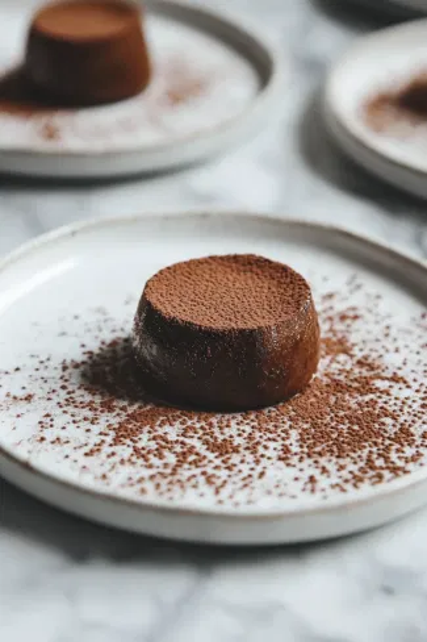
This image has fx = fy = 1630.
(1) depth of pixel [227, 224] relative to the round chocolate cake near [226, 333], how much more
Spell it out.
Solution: Thirteen centimetres
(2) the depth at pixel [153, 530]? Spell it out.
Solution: Sixty centimetres
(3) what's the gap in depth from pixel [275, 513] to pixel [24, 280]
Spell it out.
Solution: Fifteen centimetres
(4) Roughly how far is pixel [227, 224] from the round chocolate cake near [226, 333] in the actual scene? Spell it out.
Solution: Fourteen centimetres
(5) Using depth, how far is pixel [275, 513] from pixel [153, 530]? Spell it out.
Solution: Five centimetres
